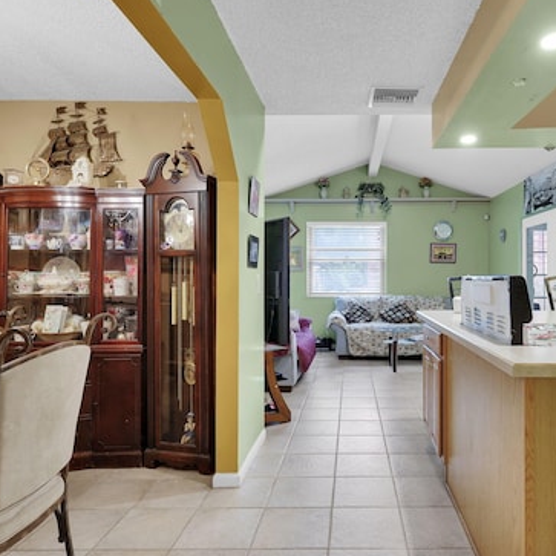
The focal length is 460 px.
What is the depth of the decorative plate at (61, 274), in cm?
309.0
